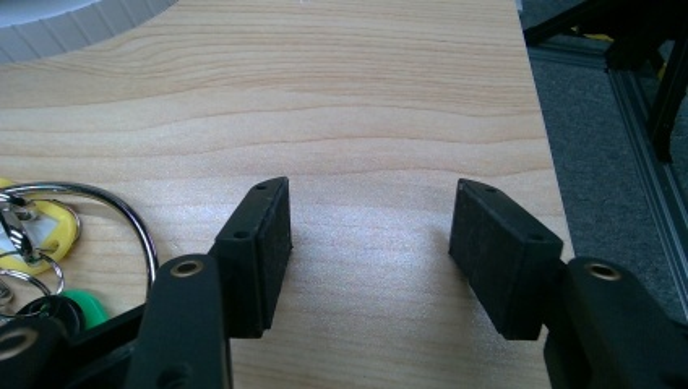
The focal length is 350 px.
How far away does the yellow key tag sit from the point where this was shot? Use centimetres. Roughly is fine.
10 centimeters
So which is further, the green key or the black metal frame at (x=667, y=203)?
the black metal frame
